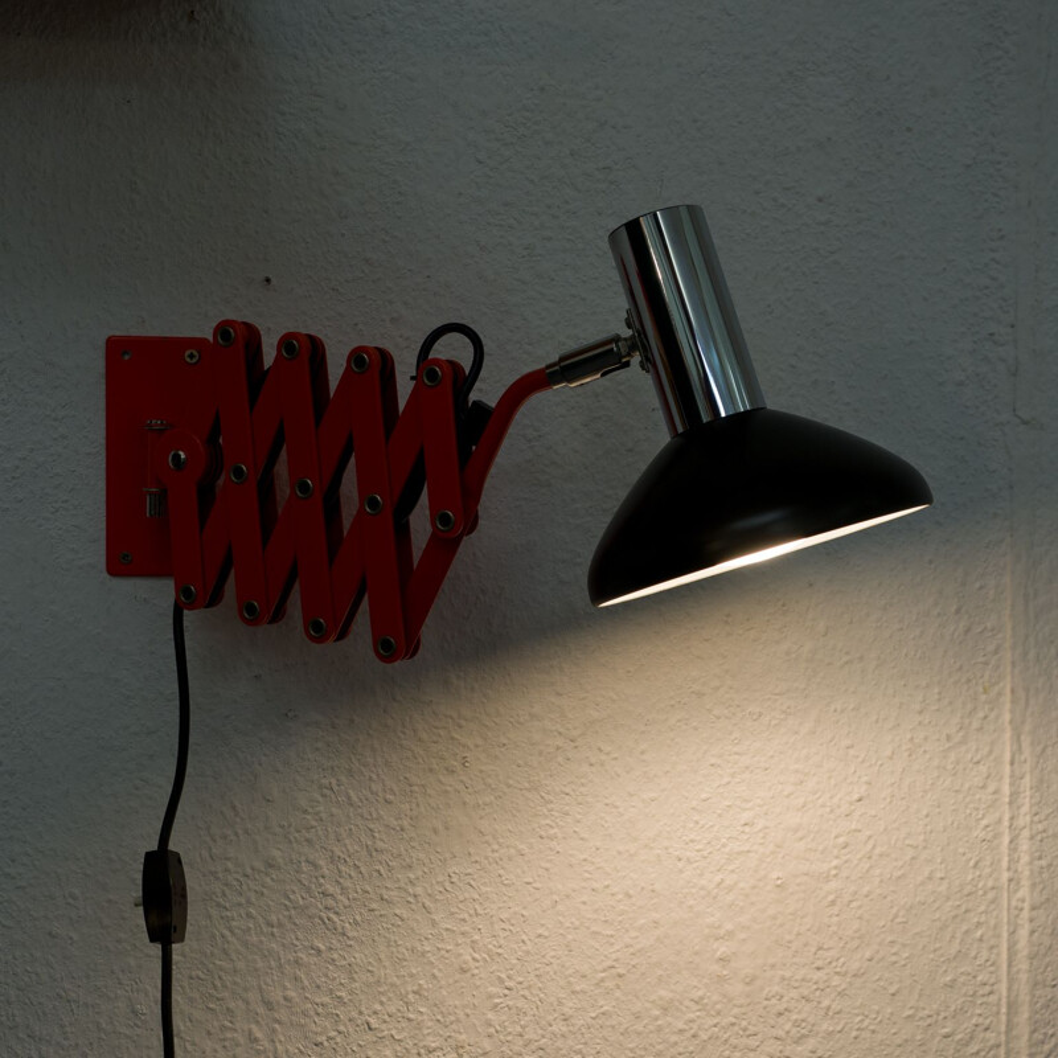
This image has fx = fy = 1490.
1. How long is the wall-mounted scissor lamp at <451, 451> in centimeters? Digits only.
52.4
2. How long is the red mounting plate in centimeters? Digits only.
16.6
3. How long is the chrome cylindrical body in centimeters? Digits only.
12.4
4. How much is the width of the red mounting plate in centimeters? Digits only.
6.9
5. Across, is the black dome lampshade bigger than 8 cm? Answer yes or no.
yes
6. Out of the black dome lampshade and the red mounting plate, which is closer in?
black dome lampshade
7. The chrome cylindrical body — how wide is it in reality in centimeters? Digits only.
5.8
